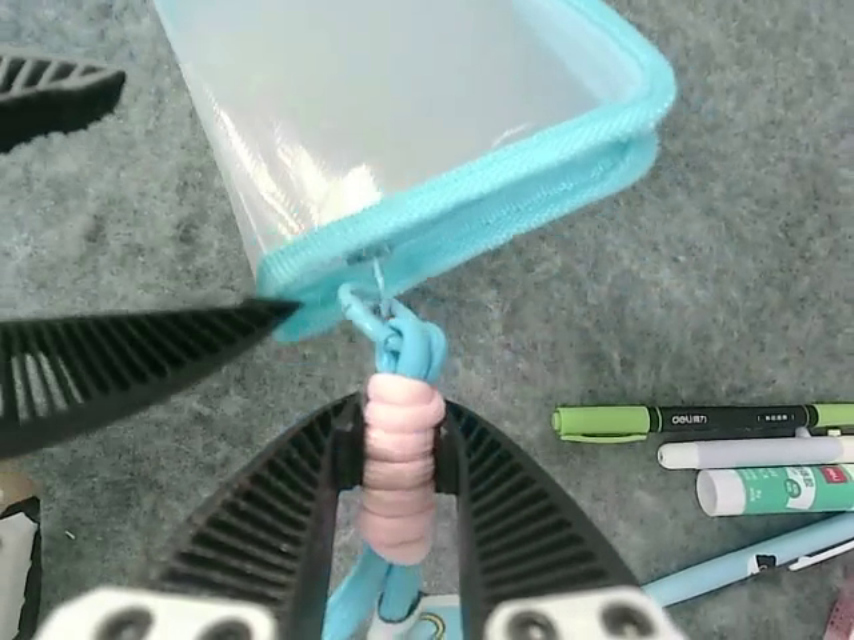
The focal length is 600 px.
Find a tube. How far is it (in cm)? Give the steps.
Position in the image: (774, 491)
Edge pixels: (774, 467), (776, 514)
Span in pixels = √((776 - 774)² + (514 - 467)²) = 47 px
Actual span ≈ 2.0 cm
Distance = focal length · actual span / span in pixels = 600 · 2.0 / 47 = 25.5 cm
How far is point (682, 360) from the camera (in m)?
0.272
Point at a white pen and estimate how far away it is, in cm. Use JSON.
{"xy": [754, 454], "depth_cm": 26.7}
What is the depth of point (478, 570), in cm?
8.8
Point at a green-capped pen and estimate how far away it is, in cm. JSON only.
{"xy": [694, 423], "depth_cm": 26.5}
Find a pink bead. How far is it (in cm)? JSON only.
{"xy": [400, 467], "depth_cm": 12.6}
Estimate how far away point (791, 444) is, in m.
0.268
